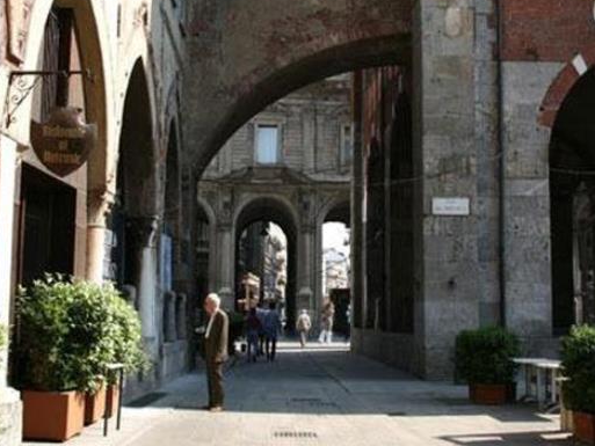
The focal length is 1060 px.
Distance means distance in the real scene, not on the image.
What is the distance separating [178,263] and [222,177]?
27852 mm

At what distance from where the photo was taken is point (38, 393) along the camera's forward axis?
1090 cm

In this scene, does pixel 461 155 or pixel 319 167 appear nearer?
pixel 461 155

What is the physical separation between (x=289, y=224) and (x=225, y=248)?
4.63 metres

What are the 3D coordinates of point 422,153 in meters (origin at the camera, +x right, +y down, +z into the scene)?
(2.37, -1.31, 19.94)

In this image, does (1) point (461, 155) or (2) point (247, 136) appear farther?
(2) point (247, 136)

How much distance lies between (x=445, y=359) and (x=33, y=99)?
432 inches

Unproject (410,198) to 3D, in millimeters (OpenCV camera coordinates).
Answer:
(2742, -594, 25773)

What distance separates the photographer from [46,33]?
12.2 metres

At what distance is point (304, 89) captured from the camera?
49.7 meters

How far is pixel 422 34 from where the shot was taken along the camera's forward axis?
2013cm

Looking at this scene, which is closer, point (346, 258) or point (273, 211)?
point (273, 211)

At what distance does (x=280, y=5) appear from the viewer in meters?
21.2

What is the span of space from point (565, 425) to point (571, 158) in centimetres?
1769

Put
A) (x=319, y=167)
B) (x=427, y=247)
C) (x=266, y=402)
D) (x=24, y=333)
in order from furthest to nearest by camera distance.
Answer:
(x=319, y=167)
(x=427, y=247)
(x=266, y=402)
(x=24, y=333)

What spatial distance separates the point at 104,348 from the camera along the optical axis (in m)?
11.0

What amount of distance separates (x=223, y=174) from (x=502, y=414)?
118 ft

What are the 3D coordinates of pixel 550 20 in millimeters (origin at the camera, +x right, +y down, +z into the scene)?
(5010, -4013, 20586)

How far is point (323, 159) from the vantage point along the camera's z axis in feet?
164

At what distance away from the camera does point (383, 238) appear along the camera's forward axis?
91.7 feet

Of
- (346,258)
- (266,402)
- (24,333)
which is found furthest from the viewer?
(346,258)

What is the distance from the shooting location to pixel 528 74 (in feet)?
66.8

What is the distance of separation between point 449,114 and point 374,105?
11.4 m
